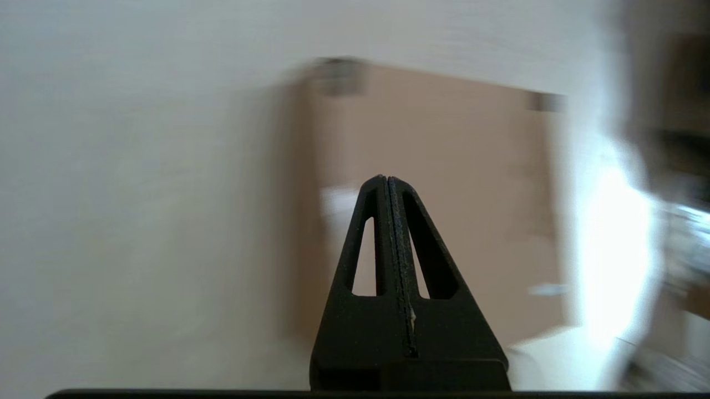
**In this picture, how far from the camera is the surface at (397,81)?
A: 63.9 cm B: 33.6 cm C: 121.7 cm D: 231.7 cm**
B

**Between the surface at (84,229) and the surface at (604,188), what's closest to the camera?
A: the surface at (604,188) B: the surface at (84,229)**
B

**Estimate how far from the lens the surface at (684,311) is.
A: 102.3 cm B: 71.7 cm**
A

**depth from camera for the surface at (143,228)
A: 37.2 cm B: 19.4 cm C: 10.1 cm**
A

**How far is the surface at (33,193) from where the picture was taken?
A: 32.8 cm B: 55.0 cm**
A

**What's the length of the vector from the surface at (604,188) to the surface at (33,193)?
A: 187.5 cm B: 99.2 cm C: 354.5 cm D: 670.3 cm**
B

